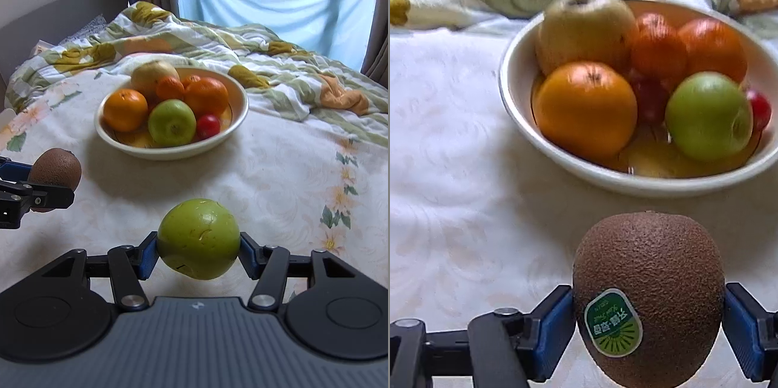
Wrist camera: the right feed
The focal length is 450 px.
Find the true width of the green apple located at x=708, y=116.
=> 49 millimetres.
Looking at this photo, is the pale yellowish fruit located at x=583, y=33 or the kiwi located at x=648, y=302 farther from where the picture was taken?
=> The pale yellowish fruit.
